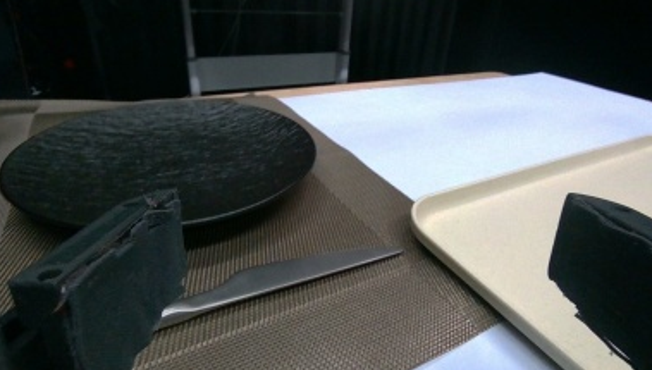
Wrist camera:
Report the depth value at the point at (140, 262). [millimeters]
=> 70 millimetres
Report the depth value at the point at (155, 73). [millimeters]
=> 1590 millimetres
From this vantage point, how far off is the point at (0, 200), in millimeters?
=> 238 millimetres
